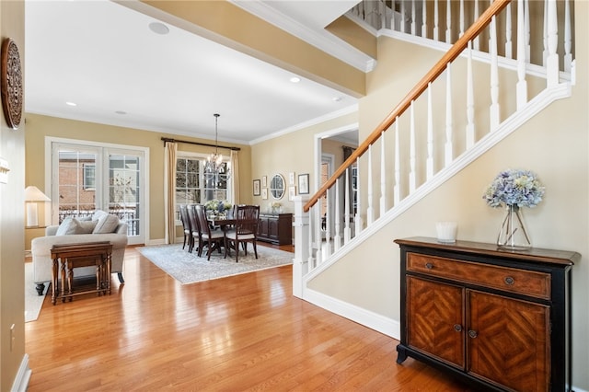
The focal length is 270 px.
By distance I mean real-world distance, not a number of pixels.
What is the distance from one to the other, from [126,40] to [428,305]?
400 centimetres

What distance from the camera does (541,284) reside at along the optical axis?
1.33 metres

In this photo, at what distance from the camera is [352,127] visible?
557cm

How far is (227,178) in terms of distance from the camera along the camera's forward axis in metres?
8.05

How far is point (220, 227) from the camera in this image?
5594mm

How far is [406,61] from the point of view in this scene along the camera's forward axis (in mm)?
3217

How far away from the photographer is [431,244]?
5.73 feet

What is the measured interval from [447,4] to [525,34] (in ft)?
3.18

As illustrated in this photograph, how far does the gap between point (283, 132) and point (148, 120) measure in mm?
3217

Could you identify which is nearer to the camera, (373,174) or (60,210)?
(373,174)

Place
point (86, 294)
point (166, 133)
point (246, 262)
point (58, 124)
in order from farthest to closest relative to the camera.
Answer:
point (166, 133)
point (58, 124)
point (246, 262)
point (86, 294)

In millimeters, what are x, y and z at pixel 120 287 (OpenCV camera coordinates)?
(-2263, 1188, 3527)

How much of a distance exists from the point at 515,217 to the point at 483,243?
0.24 m

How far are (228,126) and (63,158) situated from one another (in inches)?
141

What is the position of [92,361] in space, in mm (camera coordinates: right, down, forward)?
(-1442, 1179, 1940)

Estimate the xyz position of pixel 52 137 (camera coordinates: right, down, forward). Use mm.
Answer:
(-5058, -1223, 5691)

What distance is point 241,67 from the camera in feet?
12.4

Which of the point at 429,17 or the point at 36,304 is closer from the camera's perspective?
the point at 36,304

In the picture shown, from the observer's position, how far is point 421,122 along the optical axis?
116 inches

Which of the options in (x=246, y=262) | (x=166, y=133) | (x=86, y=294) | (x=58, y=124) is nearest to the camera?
(x=86, y=294)

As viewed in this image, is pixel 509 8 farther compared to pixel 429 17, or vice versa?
pixel 429 17

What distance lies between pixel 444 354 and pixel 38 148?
295 inches

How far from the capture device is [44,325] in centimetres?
248
